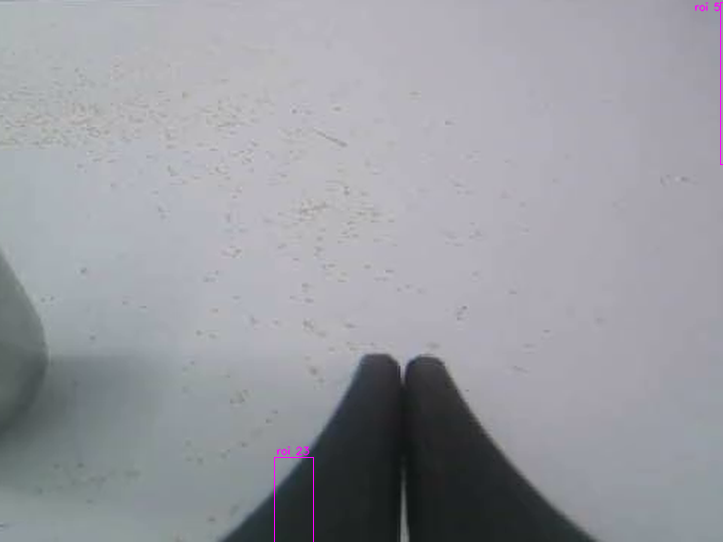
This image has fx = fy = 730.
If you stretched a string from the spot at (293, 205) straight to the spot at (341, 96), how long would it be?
Around 13.5 centimeters.
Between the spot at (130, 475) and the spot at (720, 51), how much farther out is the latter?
Around 24.8 centimeters.
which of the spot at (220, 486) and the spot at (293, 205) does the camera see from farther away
The spot at (293, 205).
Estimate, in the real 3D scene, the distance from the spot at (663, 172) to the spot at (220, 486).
Around 31.2 centimeters.
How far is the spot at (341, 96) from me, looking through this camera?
Around 53.7 centimeters.
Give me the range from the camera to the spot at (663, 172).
Around 44.0 centimeters.
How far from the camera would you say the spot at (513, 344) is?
Around 34.6 centimeters.
